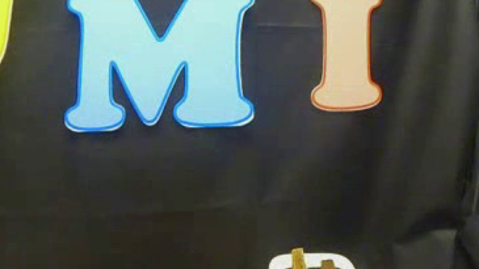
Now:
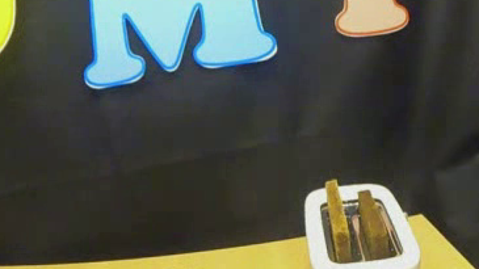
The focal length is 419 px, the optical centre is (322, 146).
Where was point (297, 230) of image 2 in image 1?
out of view
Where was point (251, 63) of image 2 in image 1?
[227, 127]
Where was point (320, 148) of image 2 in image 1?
[285, 215]
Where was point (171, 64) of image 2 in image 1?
[150, 118]
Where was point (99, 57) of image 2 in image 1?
[81, 100]
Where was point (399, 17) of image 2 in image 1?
[372, 95]
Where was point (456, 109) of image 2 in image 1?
[415, 183]
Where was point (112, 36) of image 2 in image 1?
[97, 81]
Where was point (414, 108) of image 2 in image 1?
[375, 180]
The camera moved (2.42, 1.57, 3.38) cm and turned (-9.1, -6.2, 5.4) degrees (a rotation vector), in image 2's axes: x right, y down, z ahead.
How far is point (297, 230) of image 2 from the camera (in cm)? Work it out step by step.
In image 1: out of view, so can't triangulate
Depth by eye ≈ 85.1 cm
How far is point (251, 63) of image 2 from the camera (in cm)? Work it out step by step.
In image 1: (227, 127)
Lens distortion: too large to triangulate
Depth by eye ≈ 75.0 cm
